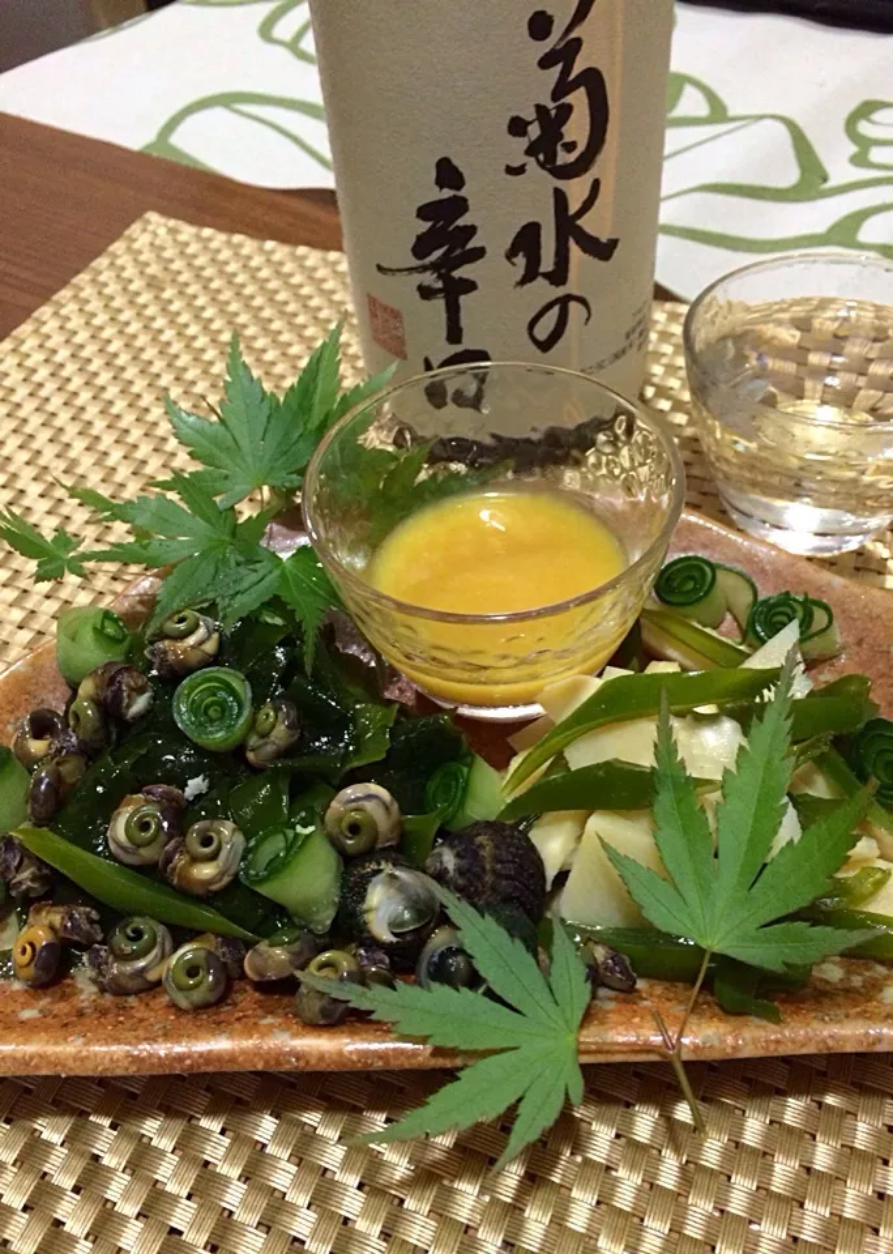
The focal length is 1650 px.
Tip to tip, the glass cup rim @ (512, 614) measures about 0.080 meters.
The breadth of the small glass bowl @ (507, 457) is about 0.083 meters.
A gripper closing on the garnish leaf sprig @ (491, 1028) needs an opening of about 0.048 meters.
Checking the glass cup rim @ (512, 614) against the small glass bowl @ (507, 457), the one with less depth is the glass cup rim.
For the green maple leaf @ (742, 858), the width is 0.055 meters.
